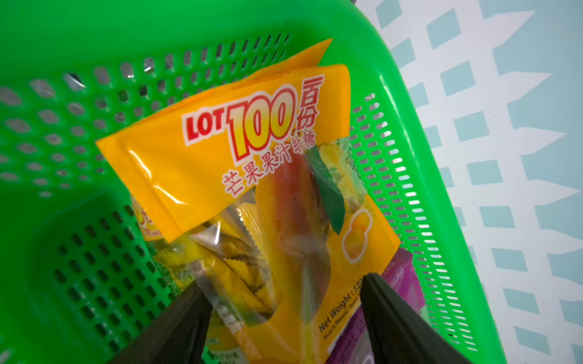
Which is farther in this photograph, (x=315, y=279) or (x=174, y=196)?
(x=315, y=279)

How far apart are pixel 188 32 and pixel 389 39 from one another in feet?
1.069

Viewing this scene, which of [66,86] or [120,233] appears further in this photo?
[120,233]

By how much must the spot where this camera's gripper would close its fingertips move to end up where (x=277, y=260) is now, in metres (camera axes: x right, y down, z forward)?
(-0.006, -0.009, 0.013)

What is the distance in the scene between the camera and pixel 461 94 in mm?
266

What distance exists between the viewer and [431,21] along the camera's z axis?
0.264 meters

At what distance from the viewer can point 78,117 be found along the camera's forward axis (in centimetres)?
8.5

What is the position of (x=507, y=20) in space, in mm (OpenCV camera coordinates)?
(239, -158, 219)

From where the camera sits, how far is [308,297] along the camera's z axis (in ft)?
0.376

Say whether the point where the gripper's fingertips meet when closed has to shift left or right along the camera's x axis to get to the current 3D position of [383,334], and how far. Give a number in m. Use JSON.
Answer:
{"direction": "right", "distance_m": 0.037}

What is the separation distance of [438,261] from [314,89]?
0.578 feet

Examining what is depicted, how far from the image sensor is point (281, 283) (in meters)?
0.107

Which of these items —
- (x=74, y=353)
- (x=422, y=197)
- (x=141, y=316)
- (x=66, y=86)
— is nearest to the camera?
(x=66, y=86)

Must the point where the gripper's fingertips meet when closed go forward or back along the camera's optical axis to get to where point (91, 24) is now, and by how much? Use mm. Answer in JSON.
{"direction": "back", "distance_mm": 30}

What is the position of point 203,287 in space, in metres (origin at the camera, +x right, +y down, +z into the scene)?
(-0.036, 0.044, 0.088)

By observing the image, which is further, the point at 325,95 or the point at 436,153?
the point at 436,153

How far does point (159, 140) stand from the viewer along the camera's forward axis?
0.274 ft

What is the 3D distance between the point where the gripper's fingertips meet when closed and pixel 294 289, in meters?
0.017

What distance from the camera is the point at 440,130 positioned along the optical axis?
0.971 feet

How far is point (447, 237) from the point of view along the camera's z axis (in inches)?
6.63

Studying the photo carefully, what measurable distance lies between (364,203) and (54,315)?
0.192 m

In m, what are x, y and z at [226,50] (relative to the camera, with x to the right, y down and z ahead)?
(-0.032, -0.062, 0.107)

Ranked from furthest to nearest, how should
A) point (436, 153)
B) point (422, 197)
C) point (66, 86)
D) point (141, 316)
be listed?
point (436, 153) > point (422, 197) > point (141, 316) > point (66, 86)

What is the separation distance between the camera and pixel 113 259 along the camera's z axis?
12.3cm

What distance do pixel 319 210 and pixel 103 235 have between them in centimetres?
13.1

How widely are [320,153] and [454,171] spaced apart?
0.272 metres

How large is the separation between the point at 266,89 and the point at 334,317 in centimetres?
12.9
